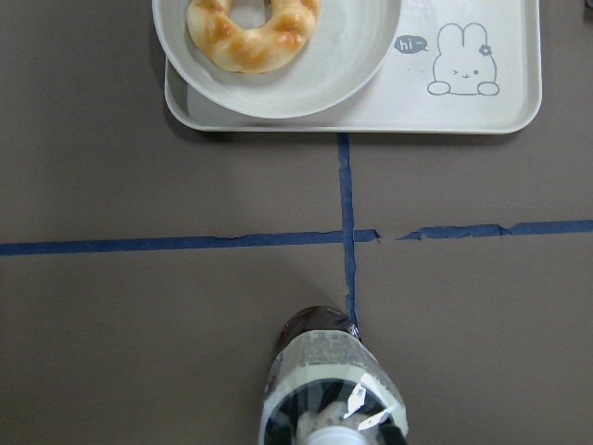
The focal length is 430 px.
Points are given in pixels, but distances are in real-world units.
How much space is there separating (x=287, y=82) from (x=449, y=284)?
214mm

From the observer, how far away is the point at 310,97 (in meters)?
0.352

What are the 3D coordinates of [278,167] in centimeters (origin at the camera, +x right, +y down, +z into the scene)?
(-1.6, -4.5, 36.1)

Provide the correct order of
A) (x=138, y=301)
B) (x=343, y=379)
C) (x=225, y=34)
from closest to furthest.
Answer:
(x=343, y=379)
(x=225, y=34)
(x=138, y=301)

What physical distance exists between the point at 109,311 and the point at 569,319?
37.8cm

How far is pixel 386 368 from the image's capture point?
1.145ft

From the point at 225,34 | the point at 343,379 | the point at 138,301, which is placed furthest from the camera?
the point at 138,301

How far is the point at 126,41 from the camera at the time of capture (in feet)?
1.215

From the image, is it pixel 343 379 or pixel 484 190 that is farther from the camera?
pixel 484 190

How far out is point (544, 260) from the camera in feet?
1.158

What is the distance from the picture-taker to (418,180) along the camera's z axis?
1.175 feet

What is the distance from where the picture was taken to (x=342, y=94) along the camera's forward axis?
1.111 feet

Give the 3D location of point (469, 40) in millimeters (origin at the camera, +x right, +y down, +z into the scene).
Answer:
(146, -154, 364)

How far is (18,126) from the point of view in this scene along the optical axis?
1.203ft

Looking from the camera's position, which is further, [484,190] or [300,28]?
[484,190]

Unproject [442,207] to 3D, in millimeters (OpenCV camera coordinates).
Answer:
(120, -12, 357)

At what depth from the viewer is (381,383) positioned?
0.201m

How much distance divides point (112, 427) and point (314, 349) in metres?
0.216

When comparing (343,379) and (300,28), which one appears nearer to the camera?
(343,379)

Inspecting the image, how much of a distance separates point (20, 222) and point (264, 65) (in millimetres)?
243

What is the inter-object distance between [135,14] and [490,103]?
314mm

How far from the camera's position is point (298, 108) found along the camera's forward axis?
1.132 feet

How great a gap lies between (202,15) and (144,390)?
0.305m
